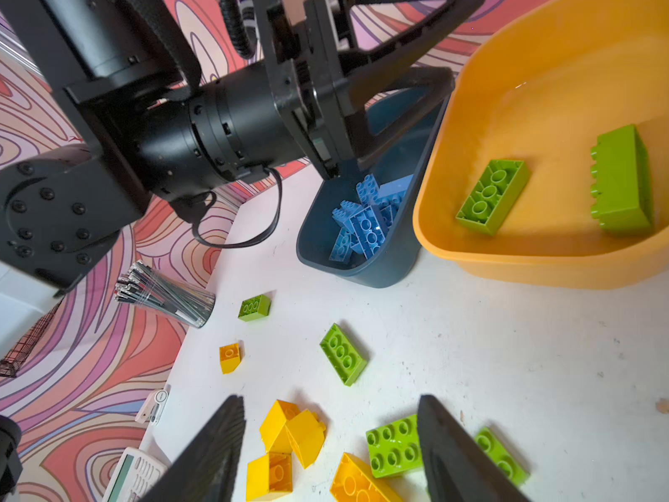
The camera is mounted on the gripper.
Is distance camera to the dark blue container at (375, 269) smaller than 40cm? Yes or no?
yes
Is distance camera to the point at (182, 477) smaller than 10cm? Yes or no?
yes
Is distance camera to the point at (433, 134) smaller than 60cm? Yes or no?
yes
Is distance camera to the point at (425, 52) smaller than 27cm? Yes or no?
yes
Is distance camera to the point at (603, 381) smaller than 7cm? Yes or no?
no
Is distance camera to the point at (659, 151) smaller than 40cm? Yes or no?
yes
